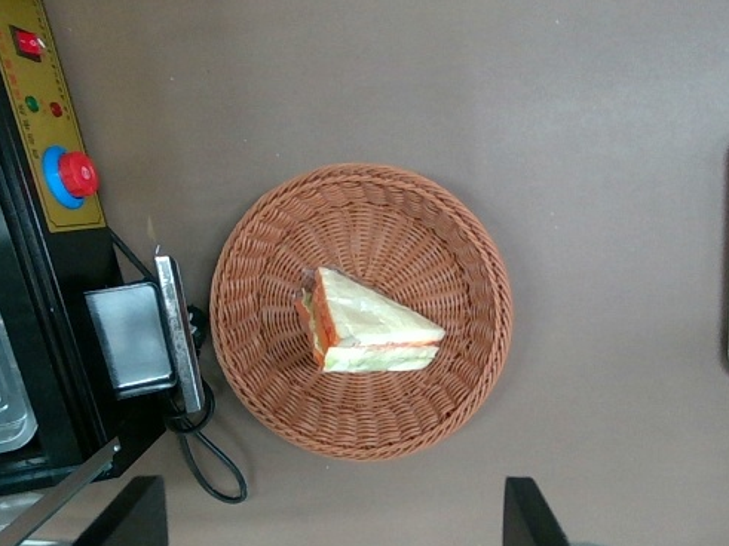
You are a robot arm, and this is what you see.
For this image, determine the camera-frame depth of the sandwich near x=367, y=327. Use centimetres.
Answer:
around 50.6cm
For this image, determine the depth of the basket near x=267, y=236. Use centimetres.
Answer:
around 56.9cm
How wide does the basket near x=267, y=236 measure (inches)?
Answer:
around 11.4in
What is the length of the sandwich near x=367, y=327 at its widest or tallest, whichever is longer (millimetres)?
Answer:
around 137mm
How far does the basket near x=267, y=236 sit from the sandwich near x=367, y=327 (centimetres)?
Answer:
around 14.6cm
